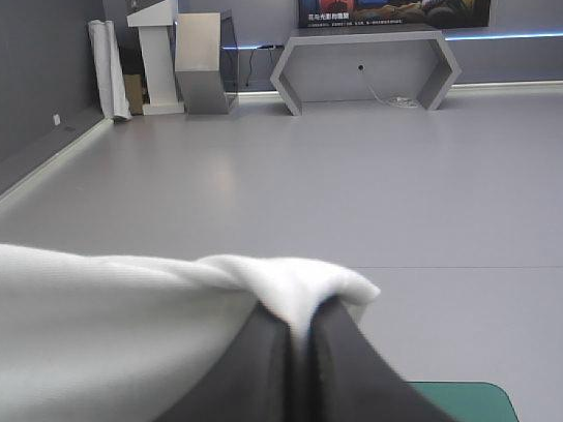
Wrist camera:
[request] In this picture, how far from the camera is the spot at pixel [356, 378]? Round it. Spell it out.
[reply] Three inches
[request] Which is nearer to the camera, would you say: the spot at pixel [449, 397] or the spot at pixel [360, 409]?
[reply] The spot at pixel [360, 409]
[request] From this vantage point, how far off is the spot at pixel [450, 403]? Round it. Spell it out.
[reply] Thirty-four inches
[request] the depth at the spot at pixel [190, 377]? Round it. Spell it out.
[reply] Five inches
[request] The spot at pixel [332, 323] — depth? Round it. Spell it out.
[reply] Four inches
